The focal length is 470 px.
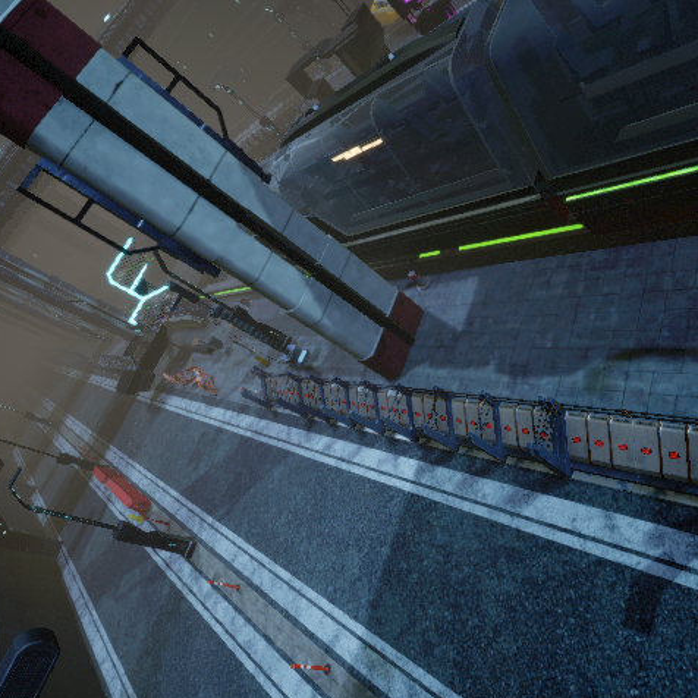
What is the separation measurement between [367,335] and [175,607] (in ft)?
35.2

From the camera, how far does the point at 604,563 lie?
717 centimetres

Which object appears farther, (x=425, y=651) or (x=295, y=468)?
(x=295, y=468)

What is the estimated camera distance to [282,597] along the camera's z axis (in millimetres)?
12072

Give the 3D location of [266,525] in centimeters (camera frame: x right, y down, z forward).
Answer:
(-231, 503, 1389)

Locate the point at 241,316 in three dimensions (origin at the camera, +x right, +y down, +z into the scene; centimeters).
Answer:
(-373, -120, 1684)

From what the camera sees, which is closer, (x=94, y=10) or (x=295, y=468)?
(x=295, y=468)

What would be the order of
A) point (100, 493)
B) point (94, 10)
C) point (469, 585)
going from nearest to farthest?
1. point (469, 585)
2. point (100, 493)
3. point (94, 10)

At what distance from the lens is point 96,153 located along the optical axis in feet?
26.8

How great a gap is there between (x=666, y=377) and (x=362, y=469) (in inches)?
281

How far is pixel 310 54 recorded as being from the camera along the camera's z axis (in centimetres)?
2254

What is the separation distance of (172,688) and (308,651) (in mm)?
5505

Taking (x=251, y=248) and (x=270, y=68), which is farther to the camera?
(x=270, y=68)

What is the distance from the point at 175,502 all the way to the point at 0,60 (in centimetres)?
1533

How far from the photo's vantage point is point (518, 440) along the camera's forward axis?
8760 millimetres

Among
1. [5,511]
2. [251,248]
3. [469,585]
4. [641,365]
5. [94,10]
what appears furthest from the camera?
[94,10]

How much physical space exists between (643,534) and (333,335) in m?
7.25

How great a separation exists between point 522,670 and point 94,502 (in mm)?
23761

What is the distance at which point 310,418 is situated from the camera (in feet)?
48.4

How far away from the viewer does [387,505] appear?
1092cm

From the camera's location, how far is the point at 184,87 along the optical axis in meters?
49.3

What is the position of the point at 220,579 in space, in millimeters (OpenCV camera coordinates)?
(-3650, 6658, 14228)

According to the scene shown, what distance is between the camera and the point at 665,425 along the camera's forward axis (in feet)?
22.0
